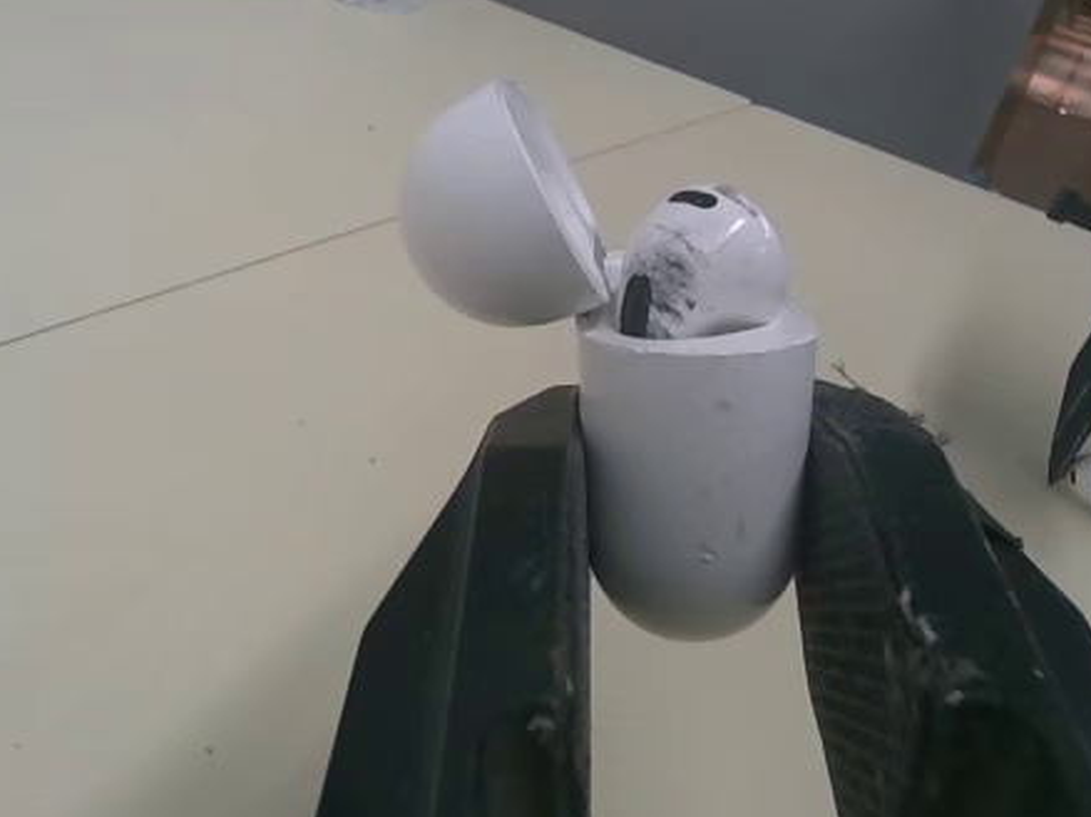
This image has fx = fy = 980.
1. Is it accurate to tell a viewer of this photo that the earbud near (702, 259) sits on the left side of the lid?
No
2. To stack the lid on top of the earbud near (702, 259), which way across the picture must the lid be moved, left or right?
Right
